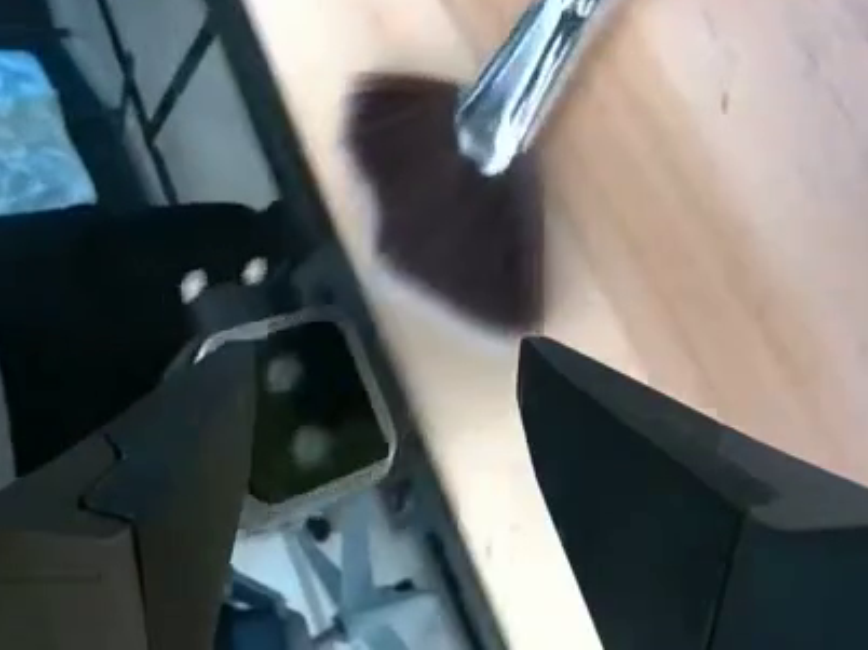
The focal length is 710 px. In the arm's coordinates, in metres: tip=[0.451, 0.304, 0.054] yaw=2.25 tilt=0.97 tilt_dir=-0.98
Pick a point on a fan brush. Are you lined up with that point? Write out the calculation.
Fan brush: pixel (512, 111)
Where the gripper would land if lowered straight down: (592, 313)
Gap right in the picture ≈ -0.017 m
Gap up in the picture ≈ 0.037 m
Picture right, in the arm's axes = (cos(yaw), sin(yaw)) = (cos(2.25), sin(2.25)) = (-0.628, 0.778)
Picture up, in the arm's axes = (-sin(yaw), cos(yaw)) = (-0.778, -0.628)
Move = gap right · picture right + gap up · picture up = -0.017 · (-0.628, 0.778) + 0.037 · (-0.778, -0.628) = (-0.018, -0.036) m
Goal = tip + move = (0.451, 0.304) + (-0.018, -0.036) = (0.433, 0.268) m
Length of the move = √((-0.018)² + (-0.036)²) = 0.040 m
Lined up (within 0.02 m)? 0.040 ≥ 0.02, so no
